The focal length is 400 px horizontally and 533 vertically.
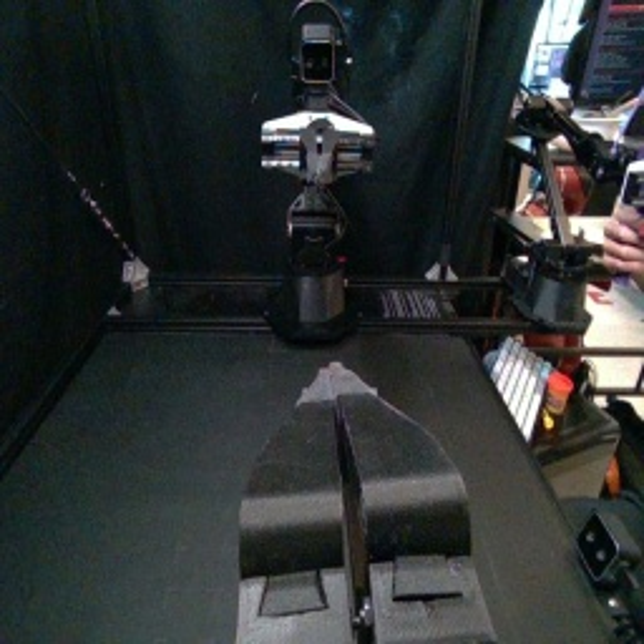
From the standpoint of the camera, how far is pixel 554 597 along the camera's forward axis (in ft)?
1.359

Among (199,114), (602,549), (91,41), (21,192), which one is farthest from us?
(199,114)

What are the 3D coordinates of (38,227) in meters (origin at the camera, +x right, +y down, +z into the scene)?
(-0.445, -0.117, 0.613)

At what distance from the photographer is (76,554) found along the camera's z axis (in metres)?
0.434

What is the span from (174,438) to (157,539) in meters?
0.130

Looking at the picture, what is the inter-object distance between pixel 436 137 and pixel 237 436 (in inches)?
25.82

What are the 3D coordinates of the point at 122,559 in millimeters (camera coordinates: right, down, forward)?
(-221, 193, 431)

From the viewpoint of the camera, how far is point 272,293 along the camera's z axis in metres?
0.839

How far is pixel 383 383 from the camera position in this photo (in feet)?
2.179

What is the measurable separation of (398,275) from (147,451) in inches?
26.39

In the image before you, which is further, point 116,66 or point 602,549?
point 116,66

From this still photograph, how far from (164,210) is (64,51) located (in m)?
0.312

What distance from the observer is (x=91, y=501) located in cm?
48.2

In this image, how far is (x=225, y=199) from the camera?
934 mm

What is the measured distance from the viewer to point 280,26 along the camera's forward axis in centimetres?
81.4

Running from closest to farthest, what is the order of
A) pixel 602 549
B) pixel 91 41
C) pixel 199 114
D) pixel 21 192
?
pixel 602 549, pixel 21 192, pixel 91 41, pixel 199 114

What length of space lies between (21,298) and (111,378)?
0.156 m

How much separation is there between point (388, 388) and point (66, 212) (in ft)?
1.974

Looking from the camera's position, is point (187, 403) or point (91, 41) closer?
point (187, 403)

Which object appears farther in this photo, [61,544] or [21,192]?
[21,192]

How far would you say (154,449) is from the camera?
0.545 m

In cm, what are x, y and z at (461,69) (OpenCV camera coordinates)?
(29.1, -40.1, 81.2)

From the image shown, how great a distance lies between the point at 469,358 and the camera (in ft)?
2.366
